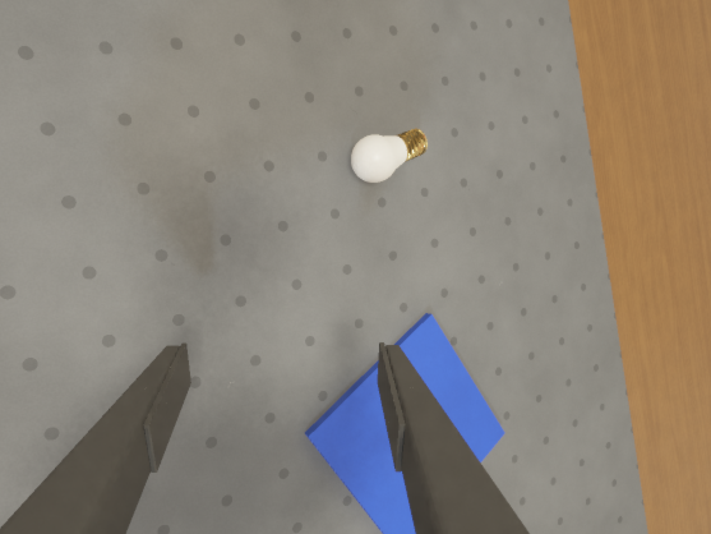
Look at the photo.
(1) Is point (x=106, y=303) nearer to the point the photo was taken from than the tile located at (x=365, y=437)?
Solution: Yes.
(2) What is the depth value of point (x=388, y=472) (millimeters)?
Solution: It's about 250 mm away.
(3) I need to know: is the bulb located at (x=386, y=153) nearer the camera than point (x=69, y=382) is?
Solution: No.
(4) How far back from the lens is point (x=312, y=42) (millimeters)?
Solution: Roughly 230 mm.
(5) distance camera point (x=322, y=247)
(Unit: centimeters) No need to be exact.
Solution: 23 cm from the camera.
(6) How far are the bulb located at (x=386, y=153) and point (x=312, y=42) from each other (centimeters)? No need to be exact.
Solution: Looks like 7 cm.
